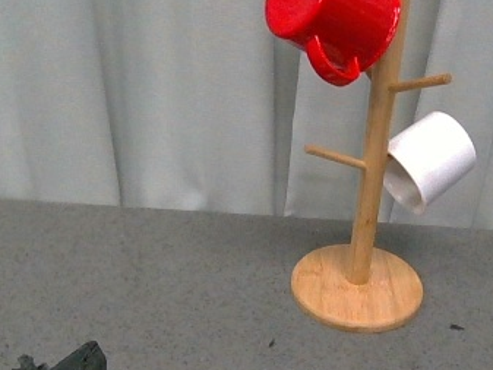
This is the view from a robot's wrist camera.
If the red mug were slid straight up to the top edge of the photo, would it still be in the right half?
[A] no [B] yes
B
After a horizontal flip of this frame, like a selfie preview, where would the red mug appear: left or right?
[A] left [B] right
A
